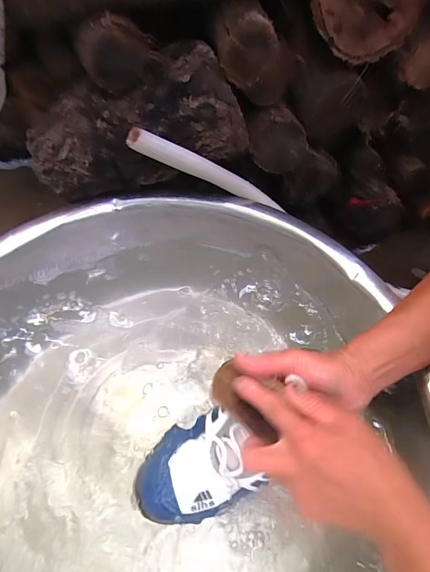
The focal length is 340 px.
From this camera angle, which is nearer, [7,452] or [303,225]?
[7,452]

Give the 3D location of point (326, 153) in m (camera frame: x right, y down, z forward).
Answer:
(0.184, -0.220, 0.562)

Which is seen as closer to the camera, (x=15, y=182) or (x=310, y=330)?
(x=310, y=330)

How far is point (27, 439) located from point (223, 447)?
8.94 inches

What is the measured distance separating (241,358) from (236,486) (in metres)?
0.150

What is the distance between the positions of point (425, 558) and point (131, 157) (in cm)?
47.2

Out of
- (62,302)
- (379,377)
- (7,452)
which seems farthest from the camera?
(62,302)

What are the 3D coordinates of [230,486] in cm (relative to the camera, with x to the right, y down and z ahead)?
(1.7, 21.6, 36.5)

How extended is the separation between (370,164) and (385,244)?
0.504ft

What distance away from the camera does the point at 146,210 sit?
1.710 feet

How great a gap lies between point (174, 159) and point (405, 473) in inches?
15.58

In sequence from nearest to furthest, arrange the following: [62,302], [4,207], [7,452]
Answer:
[7,452] < [62,302] < [4,207]

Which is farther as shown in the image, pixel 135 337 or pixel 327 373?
pixel 135 337

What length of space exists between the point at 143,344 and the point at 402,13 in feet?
1.703

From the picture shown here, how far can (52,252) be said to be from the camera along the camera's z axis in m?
0.516

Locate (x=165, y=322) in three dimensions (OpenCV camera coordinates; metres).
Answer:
(-0.070, 0.052, 0.479)

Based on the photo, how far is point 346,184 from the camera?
623mm

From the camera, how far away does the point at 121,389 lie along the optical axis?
448 millimetres

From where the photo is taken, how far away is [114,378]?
45.6cm

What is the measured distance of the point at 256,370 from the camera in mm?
328

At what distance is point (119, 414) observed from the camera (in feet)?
1.414

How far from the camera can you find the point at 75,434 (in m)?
0.407

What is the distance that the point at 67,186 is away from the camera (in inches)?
19.09
